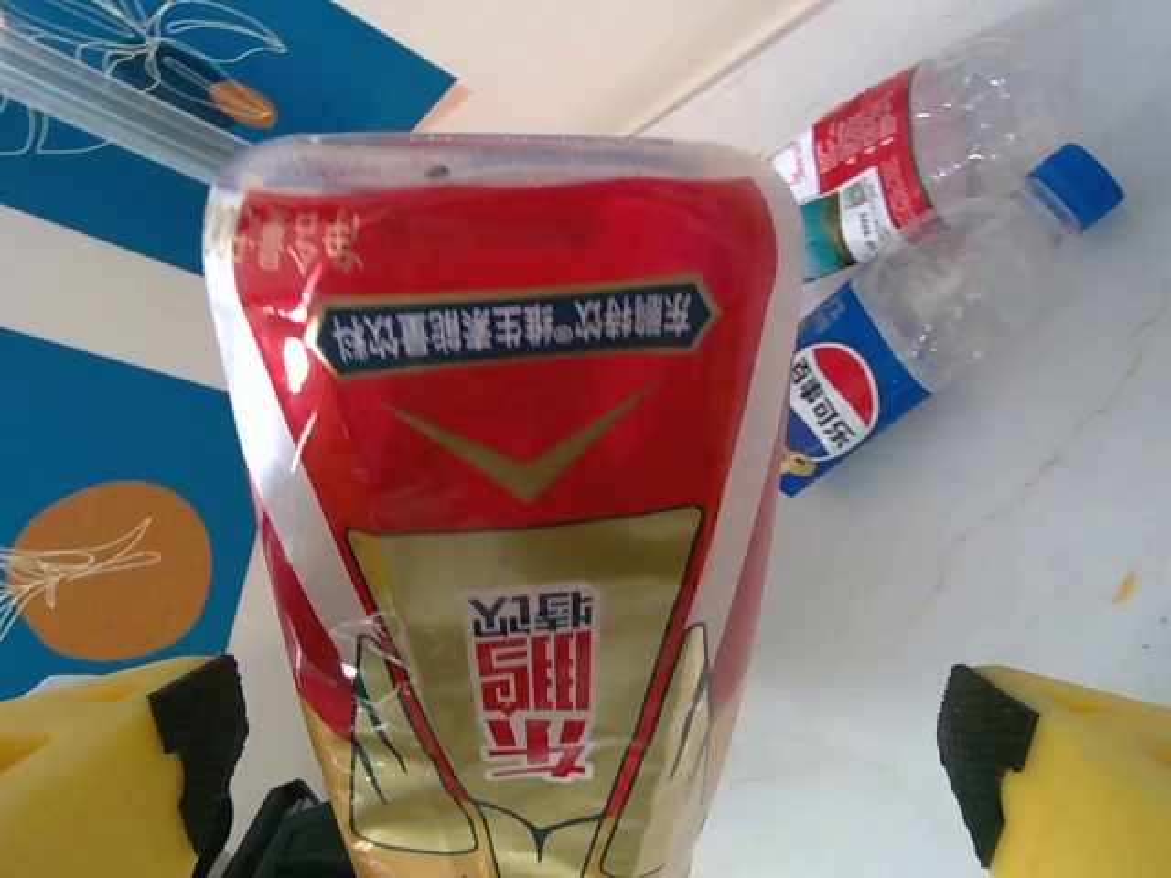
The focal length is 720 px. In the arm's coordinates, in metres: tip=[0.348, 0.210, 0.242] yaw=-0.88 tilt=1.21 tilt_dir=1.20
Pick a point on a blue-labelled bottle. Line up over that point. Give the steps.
Blue-labelled bottle: at (833, 394)
Going straight down, the gripper lands at: (592, 696)
Error right in the picture ≈ -0.064 m, after correcting for the viewing angle (in raw pixels, the point is right of the landing spot)
Error up in the picture ≈ 0.146 m
Picture right, in the arm's axes = (cos(yaw), sin(yaw)) = (cos(-0.88), sin(-0.88)) = (0.637, -0.771)
Picture up, in the arm's axes = (-sin(yaw), cos(yaw)) = (0.771, 0.637)
Move = error right × picture right + error up × picture up = -0.064 × (0.637, -0.771) + 0.146 × (0.771, 0.637) = (0.072, 0.142) m
Target = tip + move = (0.348, 0.210) + (0.072, 0.142) = (0.420, 0.352) m
Distance to move = √(0.072² + 0.142²) = 0.159 m
Lined up already (within 0.02 m)? 0.159 ≥ 0.02, so no
